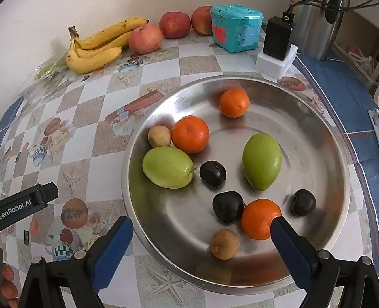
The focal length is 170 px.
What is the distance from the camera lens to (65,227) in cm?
16.7

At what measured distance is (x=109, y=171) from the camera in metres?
0.196

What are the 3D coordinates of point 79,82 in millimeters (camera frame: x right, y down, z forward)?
(-247, -165, 310)

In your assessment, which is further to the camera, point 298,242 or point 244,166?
point 244,166

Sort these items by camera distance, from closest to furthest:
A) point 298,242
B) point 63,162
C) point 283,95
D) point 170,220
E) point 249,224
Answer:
1. point 298,242
2. point 249,224
3. point 170,220
4. point 283,95
5. point 63,162

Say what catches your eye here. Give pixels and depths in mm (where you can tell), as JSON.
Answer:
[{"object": "teal box", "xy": [236, 28], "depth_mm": 233}, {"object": "steel kettle", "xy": [317, 17]}, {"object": "round steel tray", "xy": [328, 229], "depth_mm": 109}, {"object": "white block", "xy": [272, 67], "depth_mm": 228}]

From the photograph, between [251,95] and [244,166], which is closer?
[244,166]

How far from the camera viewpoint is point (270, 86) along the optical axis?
0.620ft

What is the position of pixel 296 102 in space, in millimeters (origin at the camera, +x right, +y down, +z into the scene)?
(129, -66, 178)

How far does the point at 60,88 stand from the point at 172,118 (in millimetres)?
352

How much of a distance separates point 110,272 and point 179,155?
0.109m

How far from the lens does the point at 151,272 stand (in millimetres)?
137

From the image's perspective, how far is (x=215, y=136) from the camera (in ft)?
0.650

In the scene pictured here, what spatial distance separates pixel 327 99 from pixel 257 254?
0.868 feet

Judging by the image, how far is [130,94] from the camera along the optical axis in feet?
0.834

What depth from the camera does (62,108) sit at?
0.279m

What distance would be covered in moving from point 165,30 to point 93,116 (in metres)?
0.244

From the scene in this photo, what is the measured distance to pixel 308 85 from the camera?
0.229 meters
